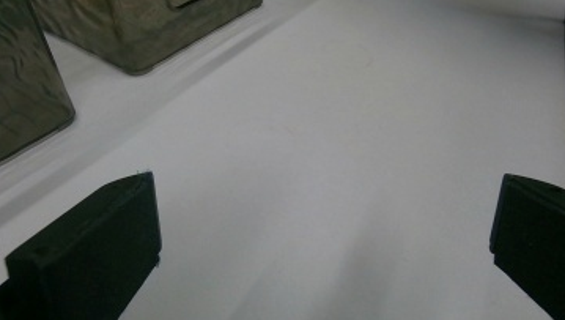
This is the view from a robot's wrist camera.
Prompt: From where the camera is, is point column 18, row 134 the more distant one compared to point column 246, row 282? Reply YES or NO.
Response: YES

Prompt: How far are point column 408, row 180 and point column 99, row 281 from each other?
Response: 16.5 cm

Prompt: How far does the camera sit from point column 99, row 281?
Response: 6.6 cm

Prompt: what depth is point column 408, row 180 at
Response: 19.1 cm

